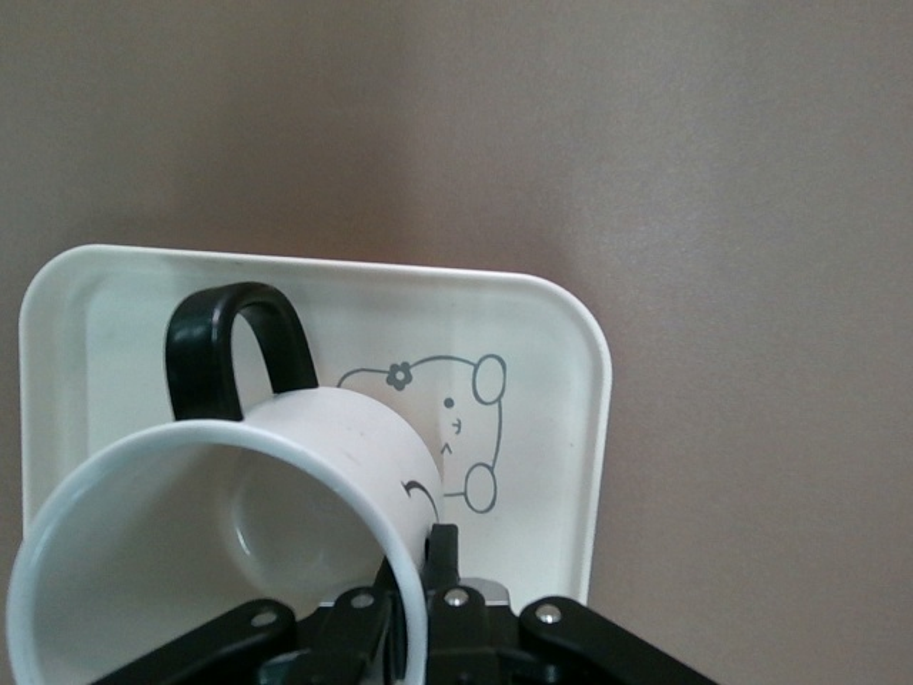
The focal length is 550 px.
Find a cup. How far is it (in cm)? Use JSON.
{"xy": [214, 510], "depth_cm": 20.1}
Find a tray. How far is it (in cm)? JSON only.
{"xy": [492, 363], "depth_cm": 19.9}
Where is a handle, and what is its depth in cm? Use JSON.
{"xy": [197, 341], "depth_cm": 13.2}
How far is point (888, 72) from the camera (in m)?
0.173
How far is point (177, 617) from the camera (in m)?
0.176
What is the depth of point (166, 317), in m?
0.211
